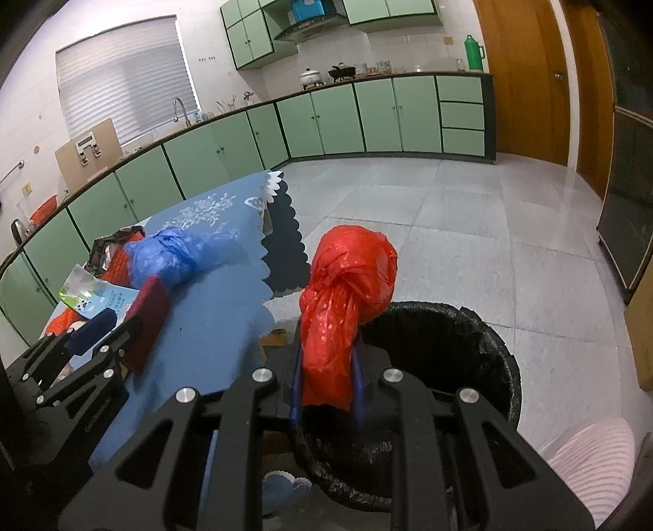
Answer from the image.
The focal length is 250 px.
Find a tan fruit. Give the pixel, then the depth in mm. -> There isn't a tan fruit in this view.
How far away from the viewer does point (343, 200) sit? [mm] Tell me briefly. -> Approximately 1529 millimetres.
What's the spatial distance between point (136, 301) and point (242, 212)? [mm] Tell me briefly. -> 199 millimetres or so.
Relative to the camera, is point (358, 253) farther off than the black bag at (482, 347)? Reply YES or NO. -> NO.
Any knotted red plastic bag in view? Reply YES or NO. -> YES.
